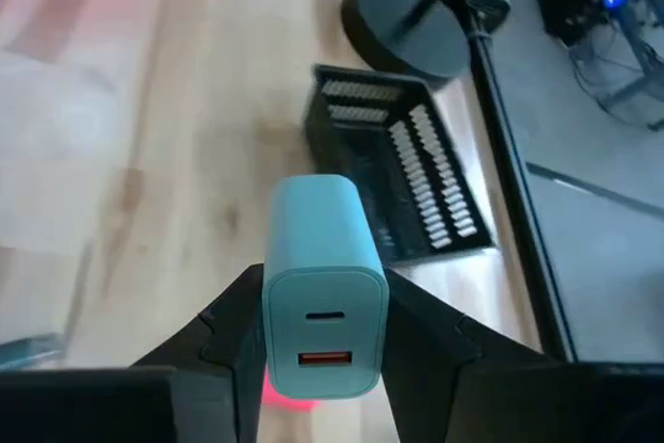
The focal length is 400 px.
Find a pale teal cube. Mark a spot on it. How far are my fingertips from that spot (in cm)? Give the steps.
Where the fingertips would meet: pixel (326, 287), depth ~ 10.9 cm
Pale teal cube: pixel (324, 283), depth ~ 8.1 cm
Forward = object depth - fingertip depth = 8.1 - 10.9 = -2.8 cm
Right of the fingertips ~ -0.3 cm
Down from the fingertips ~ -0.6 cm
Straight-line distance = sqrt(forward**2 + right**2 + down**2) = sqrt((-2.8)**2 + (-0.3)**2 + (-0.6)**2) = 2.9 cm
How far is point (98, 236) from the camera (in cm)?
23.2
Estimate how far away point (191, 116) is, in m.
0.292
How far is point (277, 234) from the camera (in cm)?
9.2
